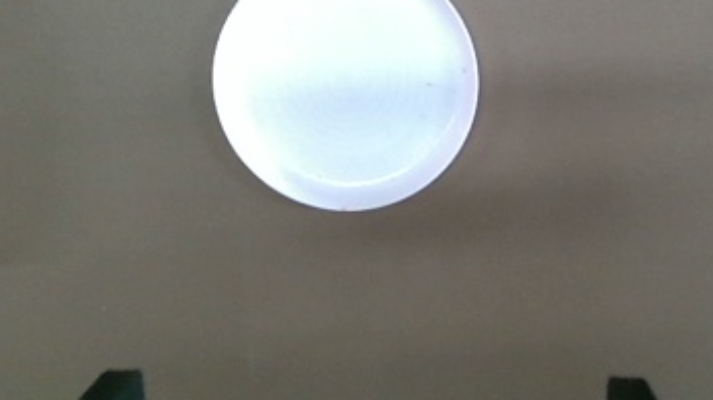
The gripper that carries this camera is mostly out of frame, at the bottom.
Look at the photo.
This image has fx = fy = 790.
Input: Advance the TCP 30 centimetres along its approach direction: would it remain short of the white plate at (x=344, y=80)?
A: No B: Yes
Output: B
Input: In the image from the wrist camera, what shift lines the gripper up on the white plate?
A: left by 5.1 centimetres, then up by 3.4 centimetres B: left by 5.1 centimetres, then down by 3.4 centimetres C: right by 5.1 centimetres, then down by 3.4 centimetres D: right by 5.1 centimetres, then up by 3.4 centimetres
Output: A
